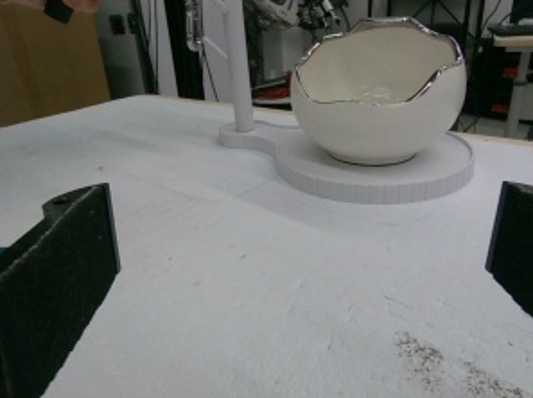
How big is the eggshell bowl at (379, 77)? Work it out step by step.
Physical size ~ 12.2 cm
Edge pixels: (291, 91), (463, 91)
Apparent size = 463 - 291 = 172 px
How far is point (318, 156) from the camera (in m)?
0.333
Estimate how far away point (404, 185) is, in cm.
27.4
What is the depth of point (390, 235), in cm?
23.9
